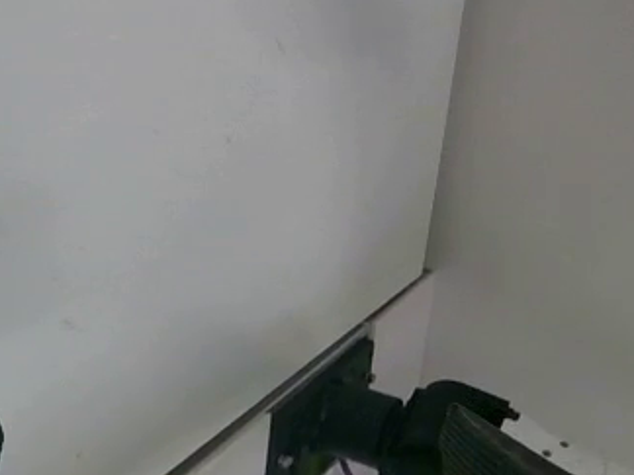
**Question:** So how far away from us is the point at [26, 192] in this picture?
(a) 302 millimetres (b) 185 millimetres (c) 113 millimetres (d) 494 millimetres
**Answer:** a

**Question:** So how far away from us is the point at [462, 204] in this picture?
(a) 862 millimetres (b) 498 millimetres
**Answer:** a

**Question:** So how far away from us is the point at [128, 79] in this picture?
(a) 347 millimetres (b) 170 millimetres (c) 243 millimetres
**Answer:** a

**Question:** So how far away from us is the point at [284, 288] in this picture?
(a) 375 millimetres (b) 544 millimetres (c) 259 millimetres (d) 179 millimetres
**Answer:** b

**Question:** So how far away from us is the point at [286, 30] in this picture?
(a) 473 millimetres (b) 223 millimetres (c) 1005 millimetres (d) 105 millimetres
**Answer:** a

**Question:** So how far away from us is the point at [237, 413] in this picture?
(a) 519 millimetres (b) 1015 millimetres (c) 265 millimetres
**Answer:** a

